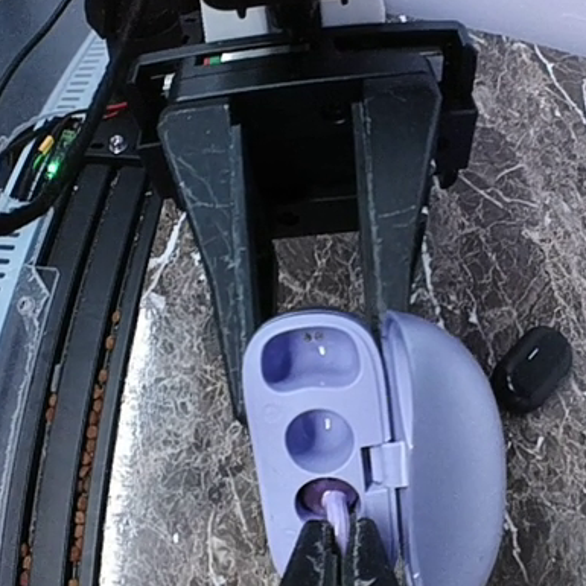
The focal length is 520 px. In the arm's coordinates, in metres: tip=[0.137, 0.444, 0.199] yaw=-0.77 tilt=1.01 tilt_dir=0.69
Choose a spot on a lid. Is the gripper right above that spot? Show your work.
Lid: at (446, 423)
Spot straight below the gripper: (281, 557)
Offset right in the picture ≈ 0.015 m
Offset up in the picture ≈ 0.017 m
Picture right, in the arm's axes = (cos(yaw), sin(yaw)) = (cos(-0.77), sin(-0.77)) = (0.718, -0.696)
Picture up, in the arm's axes = (-sin(yaw), cos(yaw)) = (0.696, 0.718)
Move = offset right * picture right + offset up * picture up = 0.015 * (0.718, -0.696) + 0.017 * (0.696, 0.718) = (0.023, 0.002) m
Target = tip + move = (0.137, 0.444) + (0.023, 0.002) = (0.160, 0.446) m
Distance to move = sqrt(0.023^2 + 0.002^2) = 0.023 m
Lined up (within 0.02 m)? 0.023 >= 0.02, so no
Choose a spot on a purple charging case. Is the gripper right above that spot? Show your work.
Purple charging case: at (402, 426)
Spot straight below the gripper: (281, 557)
Offset right in the picture ≈ 0.009 m
Offset up in the picture ≈ 0.019 m
Picture right, in the arm's axes = (cos(yaw), sin(yaw)) = (cos(-0.77), sin(-0.77)) = (0.718, -0.696)
Picture up, in the arm's axes = (-sin(yaw), cos(yaw)) = (0.696, 0.718)
Move = offset right * picture right + offset up * picture up = 0.009 * (0.718, -0.696) + 0.019 * (0.696, 0.718) = (0.020, 0.007) m
Target = tip + move = (0.137, 0.444) + (0.020, 0.007) = (0.157, 0.451) m
Distance to move = sqrt(0.020^2 + 0.007^2) = 0.021 m
Lined up (within 0.02 m)? 0.021 >= 0.02, so no
